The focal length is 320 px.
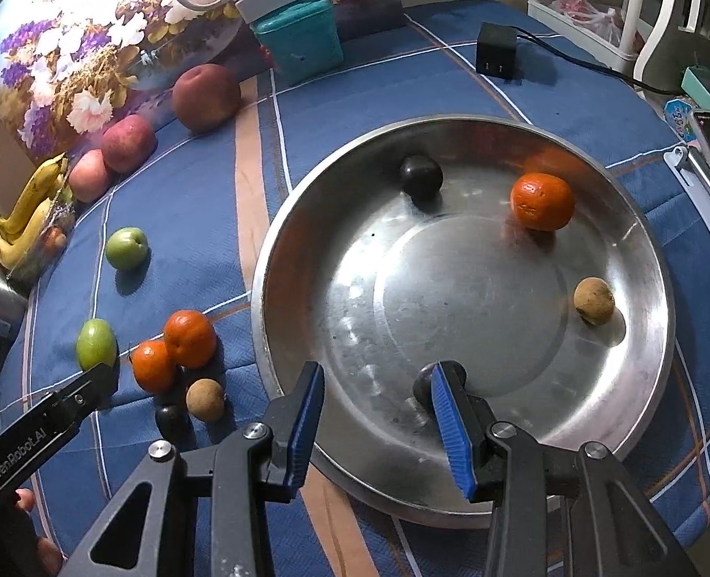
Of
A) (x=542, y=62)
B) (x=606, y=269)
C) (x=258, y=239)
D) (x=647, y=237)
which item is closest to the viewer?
(x=647, y=237)

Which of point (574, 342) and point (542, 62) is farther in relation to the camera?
point (542, 62)

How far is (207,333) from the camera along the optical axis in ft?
0.587

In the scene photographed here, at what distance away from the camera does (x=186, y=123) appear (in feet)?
0.900

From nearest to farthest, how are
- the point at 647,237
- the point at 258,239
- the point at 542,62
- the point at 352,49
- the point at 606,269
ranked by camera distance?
the point at 647,237
the point at 606,269
the point at 258,239
the point at 542,62
the point at 352,49

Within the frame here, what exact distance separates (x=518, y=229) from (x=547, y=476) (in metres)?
0.154

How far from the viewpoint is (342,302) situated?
0.606 ft

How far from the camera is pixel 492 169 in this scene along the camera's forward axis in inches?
7.45

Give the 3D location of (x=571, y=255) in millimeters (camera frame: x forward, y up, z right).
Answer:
(161, 20, 130)

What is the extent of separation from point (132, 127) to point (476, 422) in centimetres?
42.3

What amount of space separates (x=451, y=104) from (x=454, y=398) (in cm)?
23.8

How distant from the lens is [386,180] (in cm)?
19.9

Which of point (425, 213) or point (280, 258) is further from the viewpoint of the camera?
point (425, 213)

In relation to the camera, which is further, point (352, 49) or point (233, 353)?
point (352, 49)

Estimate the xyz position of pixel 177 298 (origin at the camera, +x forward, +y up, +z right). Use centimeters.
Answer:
(21.5, -0.7, -13.3)

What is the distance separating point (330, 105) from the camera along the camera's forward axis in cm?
25.7

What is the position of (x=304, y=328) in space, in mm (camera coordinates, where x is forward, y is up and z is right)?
(174, -22, -28)

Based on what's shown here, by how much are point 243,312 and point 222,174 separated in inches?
5.33

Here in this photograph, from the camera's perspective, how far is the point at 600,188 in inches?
5.78

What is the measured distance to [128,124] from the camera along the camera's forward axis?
27.5 centimetres

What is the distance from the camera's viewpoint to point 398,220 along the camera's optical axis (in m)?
0.197

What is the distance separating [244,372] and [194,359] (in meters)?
0.032

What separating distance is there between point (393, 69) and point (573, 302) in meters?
0.269
